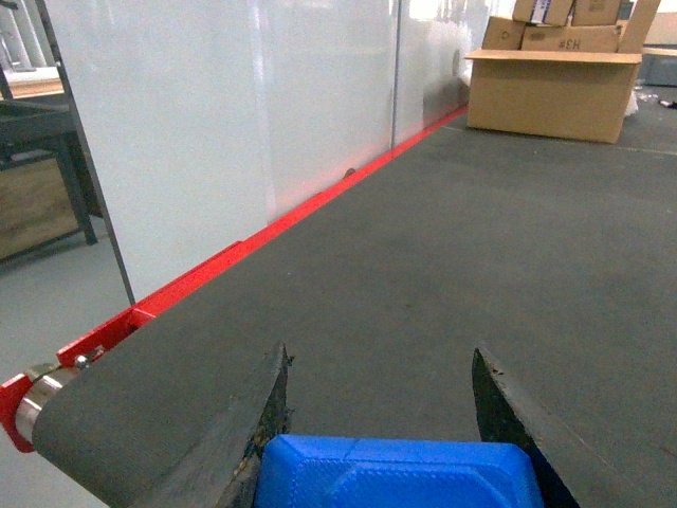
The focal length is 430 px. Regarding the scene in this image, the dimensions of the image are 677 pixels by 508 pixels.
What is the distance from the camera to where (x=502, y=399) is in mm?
81

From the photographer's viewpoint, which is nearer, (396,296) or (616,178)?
(396,296)

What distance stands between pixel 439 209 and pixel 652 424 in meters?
0.518

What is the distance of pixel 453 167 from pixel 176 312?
760 mm

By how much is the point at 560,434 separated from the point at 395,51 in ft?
3.880

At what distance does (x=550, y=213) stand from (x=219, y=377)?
26.17 inches

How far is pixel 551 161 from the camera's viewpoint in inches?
42.56

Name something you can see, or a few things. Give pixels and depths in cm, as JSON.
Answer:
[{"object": "red strip", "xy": [308, 206], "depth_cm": 84.0}]

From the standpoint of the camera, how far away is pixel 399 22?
3.567ft

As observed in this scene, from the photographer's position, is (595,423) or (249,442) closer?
(249,442)

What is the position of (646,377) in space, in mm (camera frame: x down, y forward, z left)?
(117, 424, -302)

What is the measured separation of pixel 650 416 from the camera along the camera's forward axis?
38.1 cm

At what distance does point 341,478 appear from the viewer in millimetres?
61

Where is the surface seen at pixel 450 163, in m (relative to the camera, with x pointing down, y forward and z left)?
(-0.249, 1.071, -0.259)

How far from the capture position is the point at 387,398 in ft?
1.329

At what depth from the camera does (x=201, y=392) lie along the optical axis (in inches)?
16.42

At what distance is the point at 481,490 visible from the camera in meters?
0.061

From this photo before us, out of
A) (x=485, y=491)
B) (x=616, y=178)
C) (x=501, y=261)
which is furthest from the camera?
(x=616, y=178)
